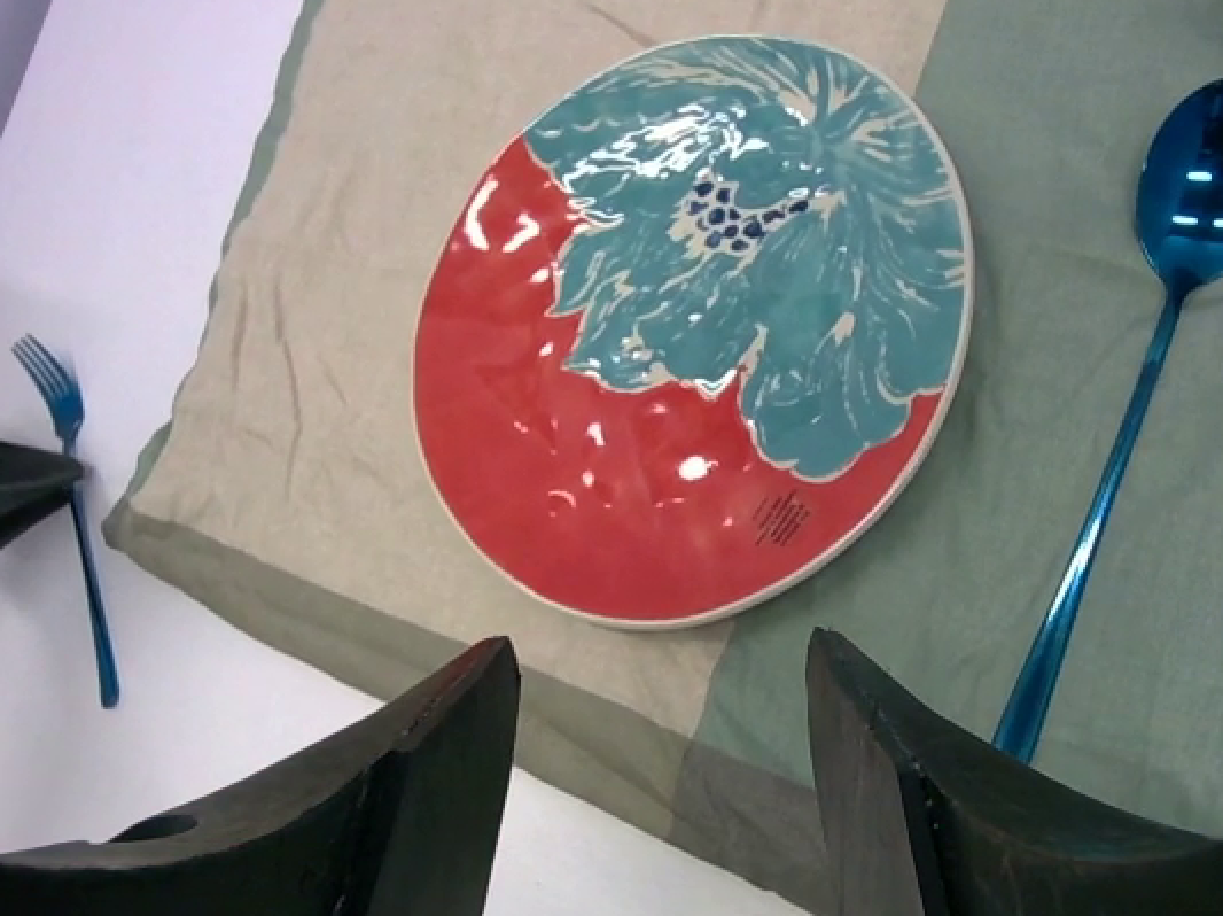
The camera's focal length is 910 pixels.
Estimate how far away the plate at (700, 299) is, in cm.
30.7
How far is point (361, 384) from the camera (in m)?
0.389
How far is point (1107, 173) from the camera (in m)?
0.276
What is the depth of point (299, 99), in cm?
44.1
